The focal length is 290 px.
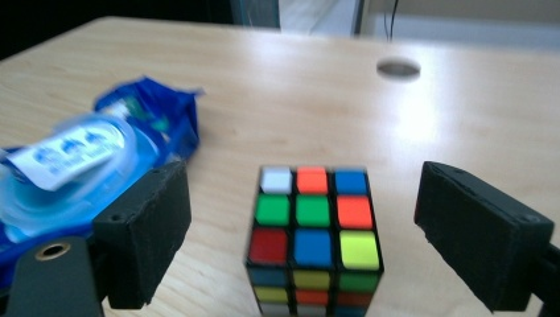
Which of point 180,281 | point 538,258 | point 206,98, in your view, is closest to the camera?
point 538,258

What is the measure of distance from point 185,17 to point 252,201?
136.0cm

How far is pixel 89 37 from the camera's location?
47.7cm

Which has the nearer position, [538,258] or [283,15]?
[538,258]

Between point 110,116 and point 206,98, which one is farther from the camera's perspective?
point 206,98

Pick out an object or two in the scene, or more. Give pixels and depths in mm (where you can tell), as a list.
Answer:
- blue wipes pack (93, 159): 211 mm
- wooden table (297, 99): 303 mm
- colour cube (315, 238)

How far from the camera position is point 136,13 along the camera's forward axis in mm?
1296

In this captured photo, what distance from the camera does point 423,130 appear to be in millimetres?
255

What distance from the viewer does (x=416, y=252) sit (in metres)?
0.173

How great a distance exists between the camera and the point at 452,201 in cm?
7.8

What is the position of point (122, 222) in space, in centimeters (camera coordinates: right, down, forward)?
(-3.3, 1.4, 6.1)

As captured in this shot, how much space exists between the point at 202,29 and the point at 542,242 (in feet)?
1.660

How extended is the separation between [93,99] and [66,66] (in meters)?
0.125

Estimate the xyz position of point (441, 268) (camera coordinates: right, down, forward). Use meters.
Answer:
(0.095, 0.064, 0.165)

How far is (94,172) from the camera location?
20.8 cm

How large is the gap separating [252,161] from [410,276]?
0.139m

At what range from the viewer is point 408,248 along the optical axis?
17.6 cm

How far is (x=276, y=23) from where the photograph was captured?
1904mm
